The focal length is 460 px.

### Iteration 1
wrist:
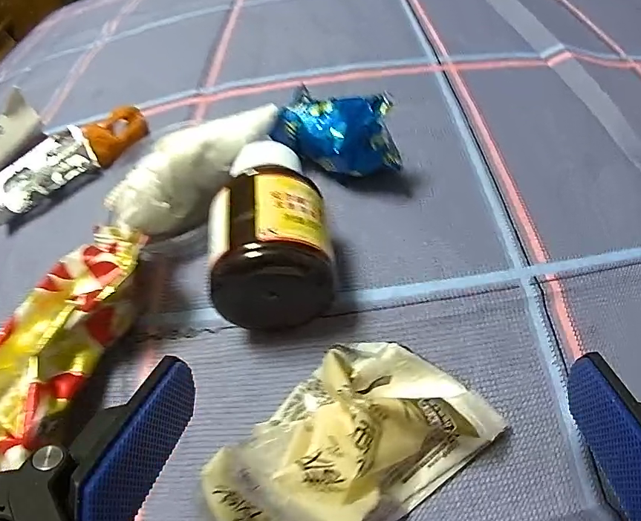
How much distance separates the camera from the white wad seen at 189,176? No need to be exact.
181 mm
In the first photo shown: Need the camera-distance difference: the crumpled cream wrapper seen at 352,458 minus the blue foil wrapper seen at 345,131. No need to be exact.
-75 mm

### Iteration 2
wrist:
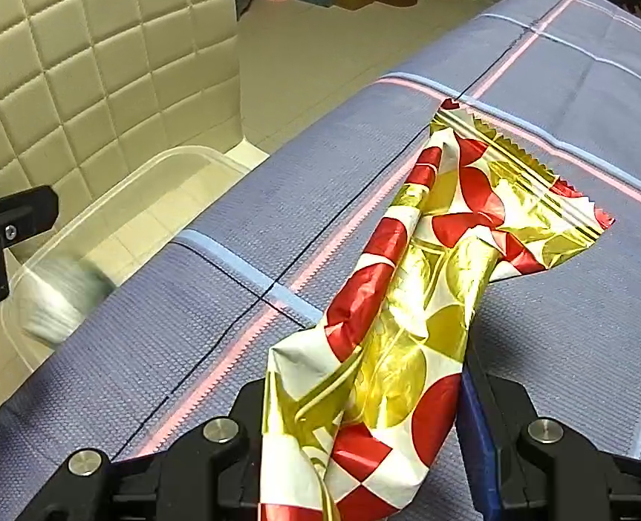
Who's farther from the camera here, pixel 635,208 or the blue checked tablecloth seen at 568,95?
The blue checked tablecloth seen at 568,95
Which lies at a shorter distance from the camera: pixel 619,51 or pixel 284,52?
Pixel 619,51

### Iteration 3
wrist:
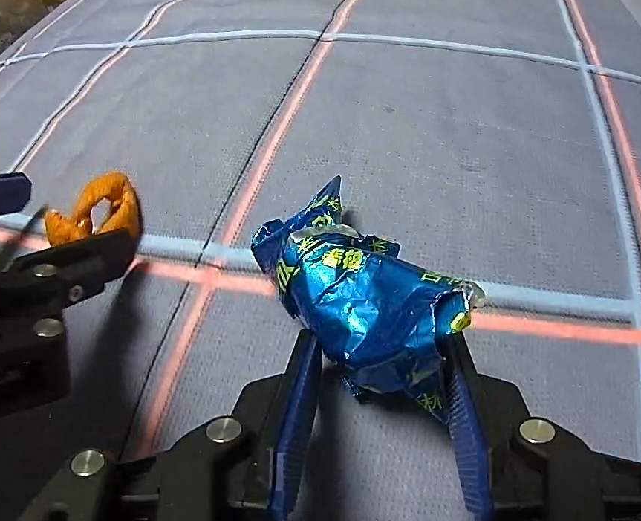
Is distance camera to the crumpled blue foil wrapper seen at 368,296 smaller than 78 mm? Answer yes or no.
No
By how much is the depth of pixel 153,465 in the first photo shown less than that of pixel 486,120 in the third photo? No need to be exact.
102 mm
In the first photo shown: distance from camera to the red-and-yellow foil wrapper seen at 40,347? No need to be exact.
142 mm
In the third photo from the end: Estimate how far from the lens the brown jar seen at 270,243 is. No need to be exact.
140 mm
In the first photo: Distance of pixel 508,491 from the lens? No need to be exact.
120 mm
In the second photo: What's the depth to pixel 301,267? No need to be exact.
184 mm
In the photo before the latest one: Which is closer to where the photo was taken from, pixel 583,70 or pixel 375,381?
Pixel 375,381
